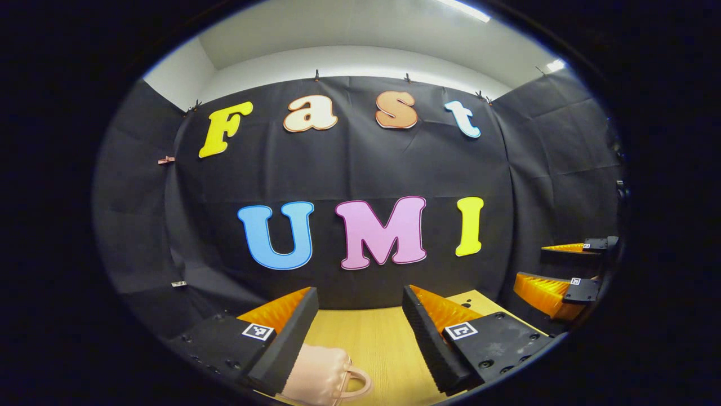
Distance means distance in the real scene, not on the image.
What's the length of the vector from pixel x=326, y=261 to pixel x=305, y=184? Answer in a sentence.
The real-world distance between pixel x=326, y=261 and pixel x=305, y=184 is approximately 0.368 meters.

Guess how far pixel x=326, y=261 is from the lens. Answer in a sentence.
The scene depth at pixel x=326, y=261 is 0.709 meters.

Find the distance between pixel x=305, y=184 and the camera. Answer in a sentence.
Pixel x=305, y=184 is at a depth of 0.686 meters.

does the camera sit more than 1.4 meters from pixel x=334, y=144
no

